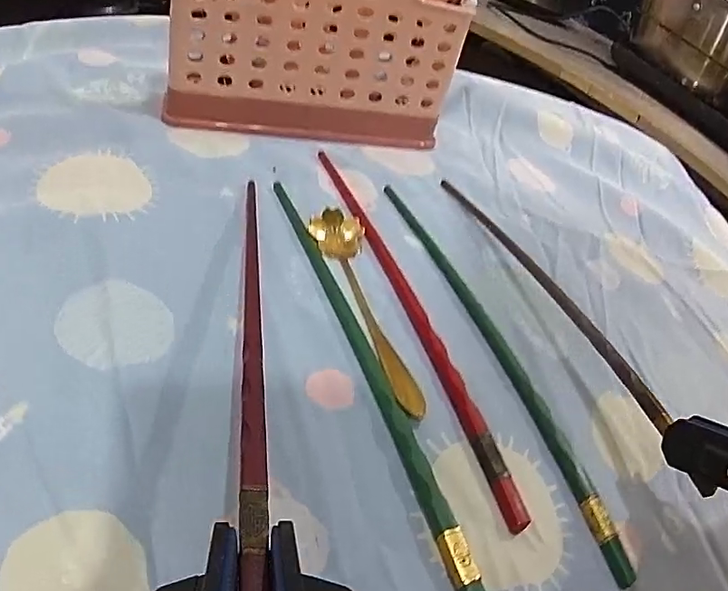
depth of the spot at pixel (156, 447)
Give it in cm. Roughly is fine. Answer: approx. 17 cm
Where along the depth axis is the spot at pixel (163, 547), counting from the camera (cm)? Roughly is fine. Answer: approx. 15 cm
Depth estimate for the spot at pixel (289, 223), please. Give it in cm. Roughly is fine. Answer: approx. 28 cm
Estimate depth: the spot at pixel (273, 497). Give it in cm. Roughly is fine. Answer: approx. 17 cm
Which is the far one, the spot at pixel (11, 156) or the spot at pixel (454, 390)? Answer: the spot at pixel (11, 156)
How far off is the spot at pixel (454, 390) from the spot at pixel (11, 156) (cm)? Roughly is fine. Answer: approx. 27 cm
